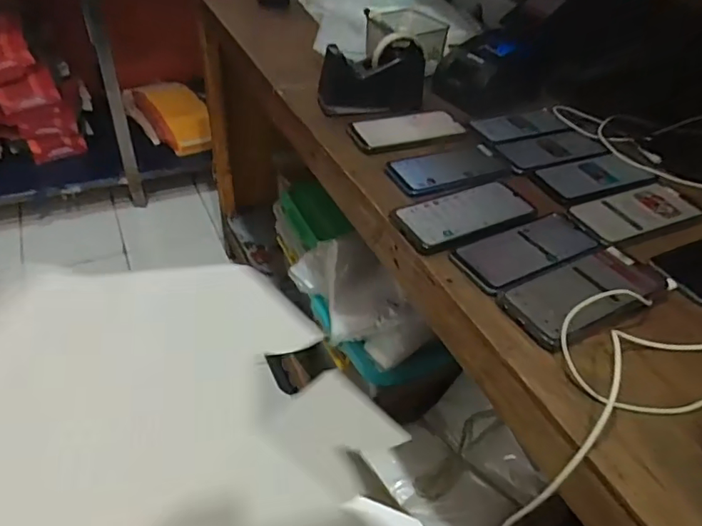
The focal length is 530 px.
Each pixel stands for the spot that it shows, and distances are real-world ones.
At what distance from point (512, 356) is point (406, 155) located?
346 mm

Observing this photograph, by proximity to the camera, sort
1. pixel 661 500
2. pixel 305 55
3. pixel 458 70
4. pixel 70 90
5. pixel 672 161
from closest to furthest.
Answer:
pixel 661 500 < pixel 672 161 < pixel 458 70 < pixel 305 55 < pixel 70 90

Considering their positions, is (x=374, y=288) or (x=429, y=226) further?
(x=374, y=288)

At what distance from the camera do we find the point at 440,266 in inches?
22.15

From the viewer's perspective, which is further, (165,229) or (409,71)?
(165,229)

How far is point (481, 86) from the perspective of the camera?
32.13 inches

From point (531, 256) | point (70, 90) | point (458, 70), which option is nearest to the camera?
point (531, 256)

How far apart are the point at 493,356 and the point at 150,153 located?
168.2 centimetres

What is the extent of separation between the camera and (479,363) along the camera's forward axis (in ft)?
1.686

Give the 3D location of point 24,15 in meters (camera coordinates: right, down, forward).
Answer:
(-0.936, -0.711, 1.527)

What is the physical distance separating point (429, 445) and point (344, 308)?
0.273 metres

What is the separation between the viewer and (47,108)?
1.675 meters

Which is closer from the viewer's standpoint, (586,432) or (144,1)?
(586,432)

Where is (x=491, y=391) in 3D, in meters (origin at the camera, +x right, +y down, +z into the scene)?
(0.134, 0.122, 0.506)

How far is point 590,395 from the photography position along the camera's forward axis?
0.447m

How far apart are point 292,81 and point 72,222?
1.043m

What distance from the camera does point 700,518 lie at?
1.242 feet

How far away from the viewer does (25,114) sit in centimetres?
166.9

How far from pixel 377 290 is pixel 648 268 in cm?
46.2

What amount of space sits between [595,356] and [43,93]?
69.51 inches

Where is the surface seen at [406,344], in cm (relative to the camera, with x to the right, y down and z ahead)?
(9.2, 13.5, 88.2)

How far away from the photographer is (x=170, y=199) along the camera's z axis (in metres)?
1.905

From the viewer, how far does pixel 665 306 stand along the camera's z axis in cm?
52.4
